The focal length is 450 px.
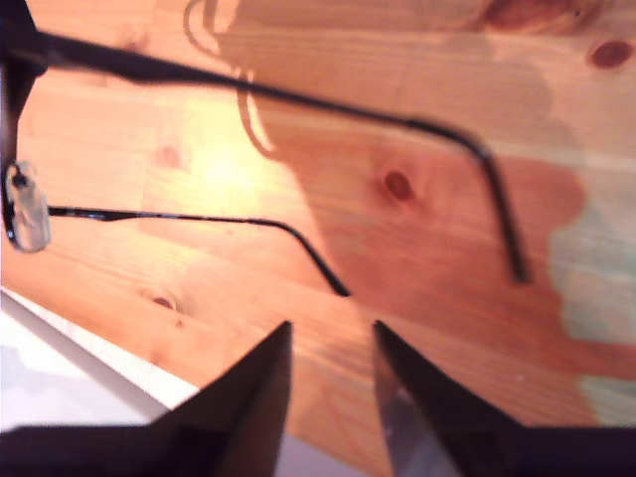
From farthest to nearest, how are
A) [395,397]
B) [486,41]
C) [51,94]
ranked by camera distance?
[51,94]
[486,41]
[395,397]

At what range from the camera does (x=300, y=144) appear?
0.26m

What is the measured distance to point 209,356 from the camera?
0.944 feet

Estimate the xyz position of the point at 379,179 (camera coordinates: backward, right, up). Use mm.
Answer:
(-233, 28, 32)

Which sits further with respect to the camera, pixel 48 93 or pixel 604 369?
pixel 48 93

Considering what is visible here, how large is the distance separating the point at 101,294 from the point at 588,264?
0.31 metres

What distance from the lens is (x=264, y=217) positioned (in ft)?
0.88

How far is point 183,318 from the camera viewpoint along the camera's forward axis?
298 millimetres

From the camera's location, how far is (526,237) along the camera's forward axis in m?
0.20

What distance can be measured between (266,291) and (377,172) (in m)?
0.10

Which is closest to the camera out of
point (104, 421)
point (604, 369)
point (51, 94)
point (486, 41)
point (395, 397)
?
point (395, 397)

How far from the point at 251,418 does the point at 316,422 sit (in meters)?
0.18

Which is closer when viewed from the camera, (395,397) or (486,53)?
(395,397)

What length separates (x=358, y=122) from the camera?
238 mm

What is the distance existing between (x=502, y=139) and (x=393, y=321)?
0.10 metres

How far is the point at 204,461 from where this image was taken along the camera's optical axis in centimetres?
6.5

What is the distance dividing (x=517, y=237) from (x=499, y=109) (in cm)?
5.8

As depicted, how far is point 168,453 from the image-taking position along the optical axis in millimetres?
53

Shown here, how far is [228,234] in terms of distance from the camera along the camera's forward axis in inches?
11.01

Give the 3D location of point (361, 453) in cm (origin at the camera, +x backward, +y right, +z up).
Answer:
(-24.0, 1.9, -11.3)

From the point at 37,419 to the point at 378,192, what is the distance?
32.5 centimetres

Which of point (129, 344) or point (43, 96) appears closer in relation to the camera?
point (129, 344)

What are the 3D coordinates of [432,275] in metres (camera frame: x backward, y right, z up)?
(-0.220, 0.053, -0.017)
